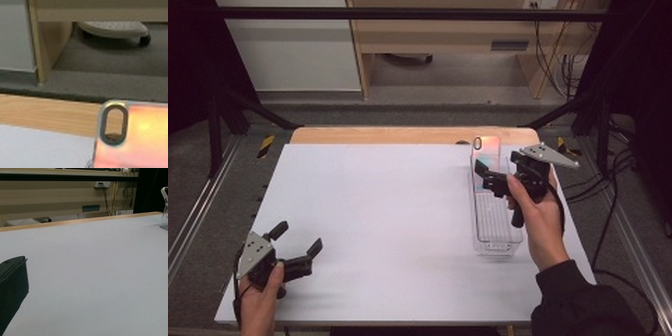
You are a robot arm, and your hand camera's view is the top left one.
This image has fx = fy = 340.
* **camera depth of point column 11, row 71:** 166 centimeters.
* **estimated depth of point column 33, row 16:** 148 centimeters.
* **dist point column 165, row 99 to point column 154, row 120:** 131 centimeters.
* **point column 165, row 99 camera range:** 155 centimeters.
* **camera-to-point column 148, row 119 distance:** 27 centimeters.
* **camera-nearest of point column 0, row 5 and point column 137, row 103:** Point column 137, row 103.
* **point column 154, row 120 depth from viewpoint:** 27 centimeters.
